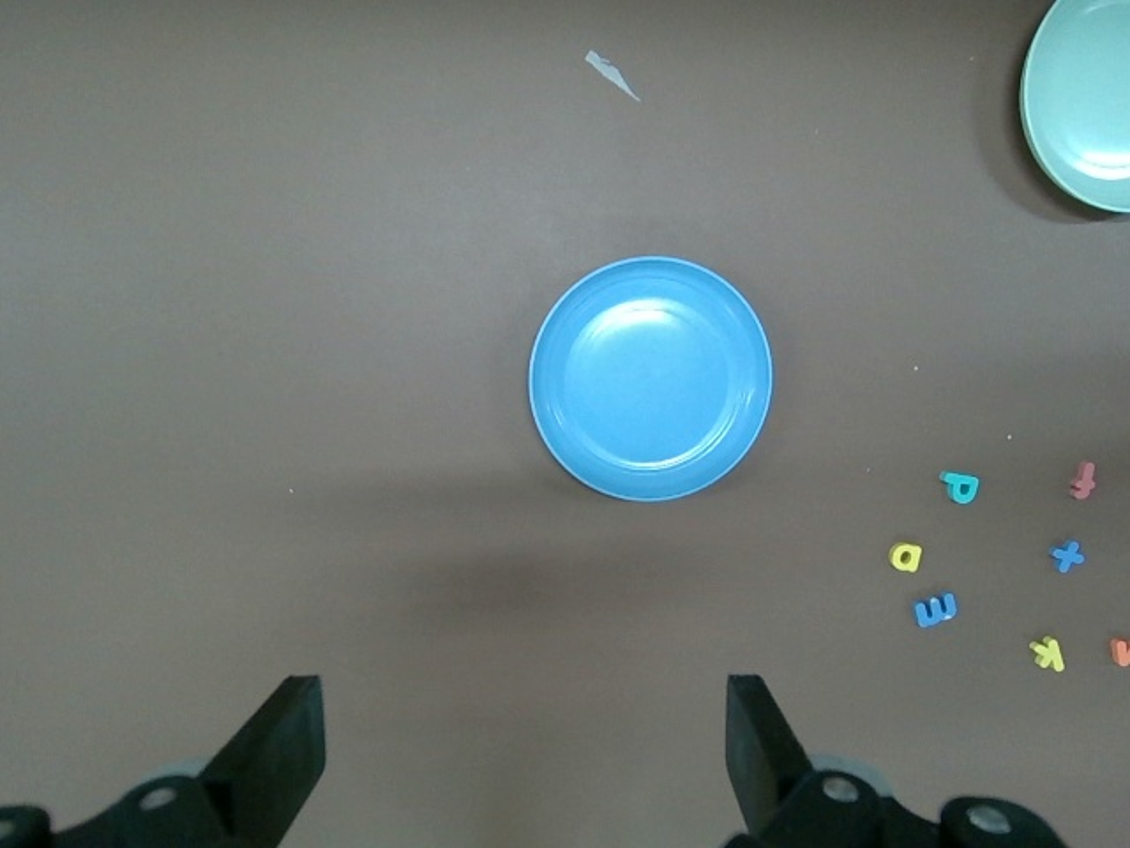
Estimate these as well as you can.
[request] What's the minimum gripper opening that fits around the blue plate @ (648, 363)?
[reply] Roughly 19.5 centimeters
